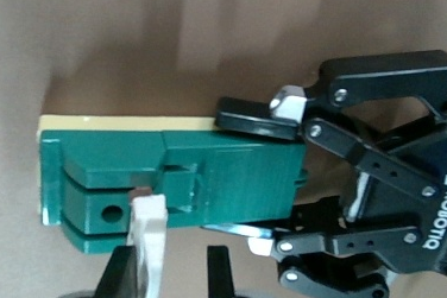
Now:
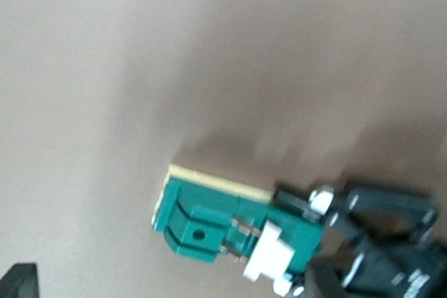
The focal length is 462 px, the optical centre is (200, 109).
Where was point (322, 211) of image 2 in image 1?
[296, 122]
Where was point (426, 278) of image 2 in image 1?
out of view
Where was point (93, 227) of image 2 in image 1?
out of view
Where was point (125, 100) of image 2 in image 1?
out of view
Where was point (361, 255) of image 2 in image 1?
[368, 170]
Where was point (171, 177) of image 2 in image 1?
[46, 135]
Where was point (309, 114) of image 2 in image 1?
out of view
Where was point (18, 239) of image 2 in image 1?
out of view
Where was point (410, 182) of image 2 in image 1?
[406, 47]
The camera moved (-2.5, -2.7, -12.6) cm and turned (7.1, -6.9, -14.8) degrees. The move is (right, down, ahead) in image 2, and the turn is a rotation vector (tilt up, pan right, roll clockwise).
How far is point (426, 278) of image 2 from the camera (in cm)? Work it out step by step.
Match in image 1: out of view, so can't triangulate
Depth ≈ 30.3 cm
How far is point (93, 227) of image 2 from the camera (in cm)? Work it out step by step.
Match in image 1: out of view, so can't triangulate
Depth ≈ 35.8 cm
